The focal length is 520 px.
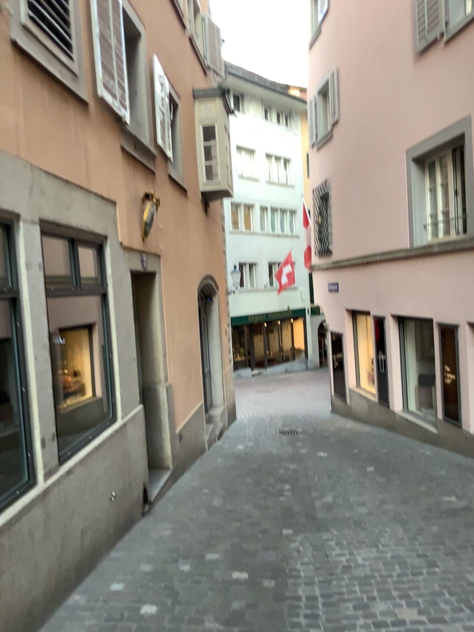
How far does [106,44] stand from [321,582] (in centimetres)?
481

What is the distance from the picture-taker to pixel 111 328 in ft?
15.5

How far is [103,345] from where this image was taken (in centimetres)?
462

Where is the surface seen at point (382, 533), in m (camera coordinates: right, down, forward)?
(1.18, 1.78, 4.27)

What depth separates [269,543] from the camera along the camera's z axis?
420 cm

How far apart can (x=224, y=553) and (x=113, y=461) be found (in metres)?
1.18

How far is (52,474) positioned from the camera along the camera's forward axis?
11.0 feet

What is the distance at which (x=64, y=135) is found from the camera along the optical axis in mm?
3848

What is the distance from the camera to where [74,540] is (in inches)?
141

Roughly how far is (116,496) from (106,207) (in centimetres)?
250

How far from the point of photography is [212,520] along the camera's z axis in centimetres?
473

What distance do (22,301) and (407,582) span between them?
305cm

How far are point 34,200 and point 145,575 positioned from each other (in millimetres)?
2688

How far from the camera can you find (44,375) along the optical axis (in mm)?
3350

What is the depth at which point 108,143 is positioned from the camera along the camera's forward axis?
475cm

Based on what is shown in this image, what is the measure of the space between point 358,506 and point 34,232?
372 cm

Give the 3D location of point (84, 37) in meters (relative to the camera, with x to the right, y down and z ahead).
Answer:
(-1.26, -2.27, 4.30)

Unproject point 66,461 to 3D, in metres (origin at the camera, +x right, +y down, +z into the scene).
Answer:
(-1.16, 1.00, 3.54)
